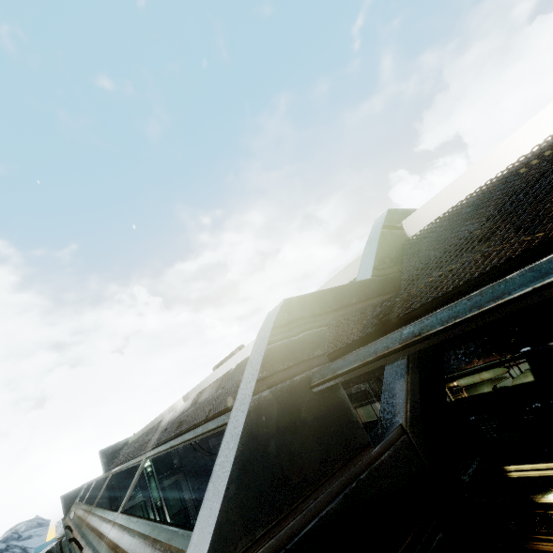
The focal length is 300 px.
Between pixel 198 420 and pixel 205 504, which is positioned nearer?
pixel 205 504

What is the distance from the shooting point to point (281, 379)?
4.41 feet

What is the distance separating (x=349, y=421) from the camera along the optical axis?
1423 millimetres

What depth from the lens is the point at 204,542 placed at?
935 millimetres

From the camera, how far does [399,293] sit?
90.1 inches

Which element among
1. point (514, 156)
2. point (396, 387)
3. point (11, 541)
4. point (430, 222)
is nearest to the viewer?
point (396, 387)

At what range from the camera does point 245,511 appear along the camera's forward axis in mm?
1000

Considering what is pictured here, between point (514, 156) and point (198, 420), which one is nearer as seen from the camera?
point (514, 156)

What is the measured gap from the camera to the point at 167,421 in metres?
7.80

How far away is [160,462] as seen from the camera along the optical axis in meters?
15.8

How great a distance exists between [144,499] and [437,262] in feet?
61.0

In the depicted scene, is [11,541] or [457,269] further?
[11,541]

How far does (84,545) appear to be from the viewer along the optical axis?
446 cm

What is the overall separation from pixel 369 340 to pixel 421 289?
50cm

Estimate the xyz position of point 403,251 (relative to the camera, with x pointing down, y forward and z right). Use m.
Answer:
(-0.22, 2.70, 1.12)

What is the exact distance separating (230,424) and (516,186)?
221 centimetres

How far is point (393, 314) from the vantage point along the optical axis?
2.20m

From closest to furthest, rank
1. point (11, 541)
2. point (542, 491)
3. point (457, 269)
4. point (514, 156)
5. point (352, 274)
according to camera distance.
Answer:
point (457, 269) < point (514, 156) < point (352, 274) < point (542, 491) < point (11, 541)

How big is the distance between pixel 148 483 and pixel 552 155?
19000 millimetres

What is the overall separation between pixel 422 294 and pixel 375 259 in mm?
456

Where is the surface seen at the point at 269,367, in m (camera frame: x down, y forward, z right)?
(0.41, 1.35, -0.03)

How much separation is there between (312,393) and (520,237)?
1.42m

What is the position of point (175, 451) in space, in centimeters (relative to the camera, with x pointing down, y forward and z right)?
(980, 1645, -568)
